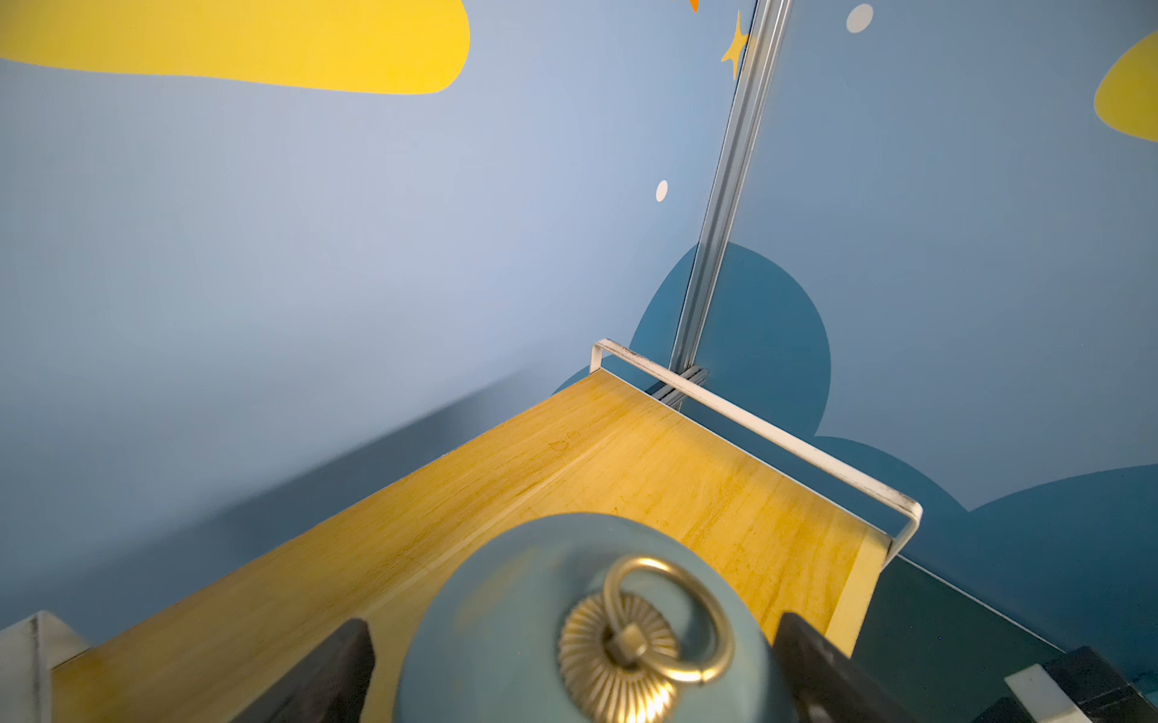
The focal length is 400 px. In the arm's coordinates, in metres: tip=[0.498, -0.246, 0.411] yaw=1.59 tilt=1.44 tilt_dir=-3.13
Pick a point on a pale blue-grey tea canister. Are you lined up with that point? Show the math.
Pale blue-grey tea canister: at (501, 625)
Spot straight below the gripper: (572, 622)
Offset right in the image ≈ -0.014 m
Offset up in the image ≈ -0.009 m
Image right, in the arm's axes = (cos(yaw), sin(yaw)) = (cos(1.59), sin(1.59)) = (-0.019, 1.000)
Image up, in the arm's axes = (-sin(yaw), cos(yaw)) = (-1.000, -0.019)
Move = offset right * image right + offset up * image up = -0.014 * (-0.019, 1.000) + (-0.009) * (-1.000, -0.019) = (0.009, -0.014) m
New position = tip + move = (0.498, -0.246) + (0.009, -0.014) = (0.507, -0.260) m
Distance to move = sqrt(0.009^2 + (-0.014)^2) = 0.017 m
Lined up (within 0.02 m)? 0.017 < 0.02, so yes
